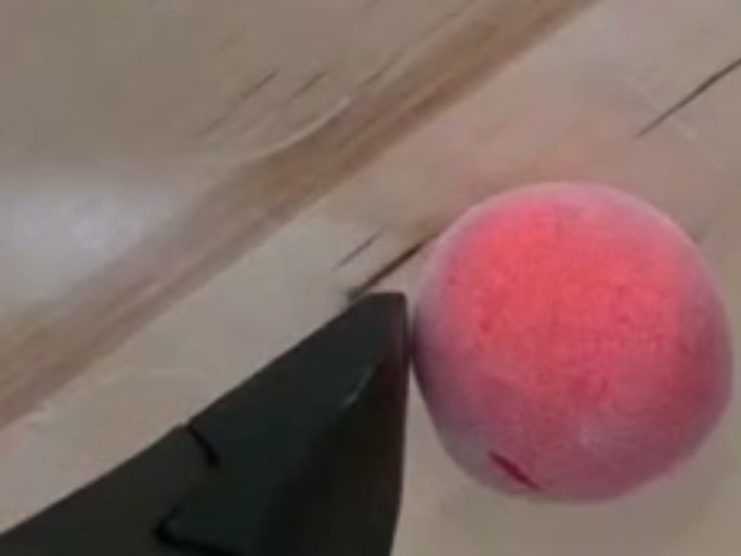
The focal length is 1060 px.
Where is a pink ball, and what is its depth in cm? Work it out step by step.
Pixel: (567, 317)
Edge pixels: (572, 186), (572, 499)
Apparent size = 499 - 186 = 313 px
True size ≈ 3.1 cm
Depth = focal length × true size / apparent size = 1060 × 3.1 / 313 = 10.5 cm
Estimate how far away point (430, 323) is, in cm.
10.5
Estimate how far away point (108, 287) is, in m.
0.120
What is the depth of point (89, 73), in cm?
11.0
